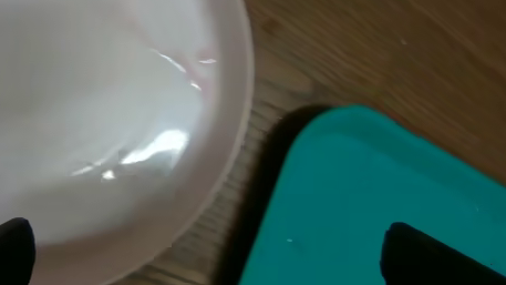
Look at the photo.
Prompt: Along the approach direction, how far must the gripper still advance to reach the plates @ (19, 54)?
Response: 8 centimeters

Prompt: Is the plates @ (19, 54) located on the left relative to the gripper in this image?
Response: yes

